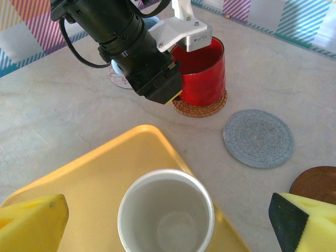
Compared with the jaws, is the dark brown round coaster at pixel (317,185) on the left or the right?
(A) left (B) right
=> B
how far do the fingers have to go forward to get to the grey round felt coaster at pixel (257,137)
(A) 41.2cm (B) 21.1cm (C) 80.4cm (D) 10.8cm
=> B
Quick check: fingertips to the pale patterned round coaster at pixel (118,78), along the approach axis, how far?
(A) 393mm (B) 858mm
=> A
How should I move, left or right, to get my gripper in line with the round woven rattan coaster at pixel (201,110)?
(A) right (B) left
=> A
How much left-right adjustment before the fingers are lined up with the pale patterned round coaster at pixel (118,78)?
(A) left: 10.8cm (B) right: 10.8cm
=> A
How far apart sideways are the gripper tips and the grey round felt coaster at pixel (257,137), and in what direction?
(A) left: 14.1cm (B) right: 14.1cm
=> B
